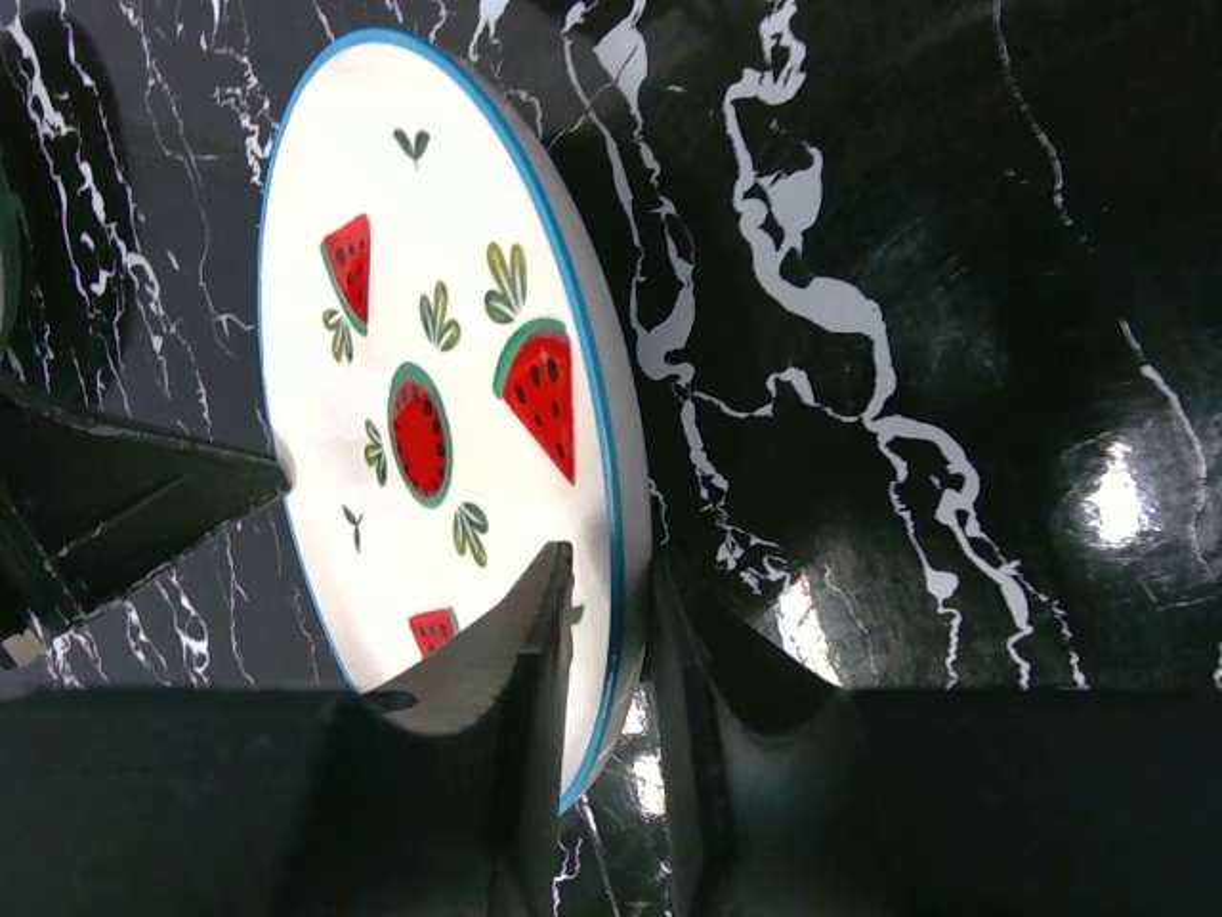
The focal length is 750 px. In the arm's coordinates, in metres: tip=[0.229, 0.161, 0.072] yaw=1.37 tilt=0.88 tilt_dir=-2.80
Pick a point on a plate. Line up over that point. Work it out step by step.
Plate: at (451, 396)
Spot straight below the gripper: (733, 510)
Offset right in the image ≈ -0.068 m
Offset up in the image ≈ 0.030 m
Image right, in the arm's axes = (cos(yaw), sin(yaw)) = (cos(1.37), sin(1.37)) = (0.199, 0.980)
Image up, in the arm's axes = (-sin(yaw), cos(yaw)) = (-0.980, 0.199)
Move = offset right * image right + offset up * image up = -0.068 * (0.199, 0.980) + 0.030 * (-0.980, 0.199) = (-0.043, -0.061) m
New position = tip + move = (0.229, 0.161) + (-0.043, -0.061) = (0.186, 0.100) m
Length of the move = sqrt((-0.043)^2 + (-0.061)^2) = 0.075 m
Lined up already (within 0.02 m)? 0.075 >= 0.02, so no
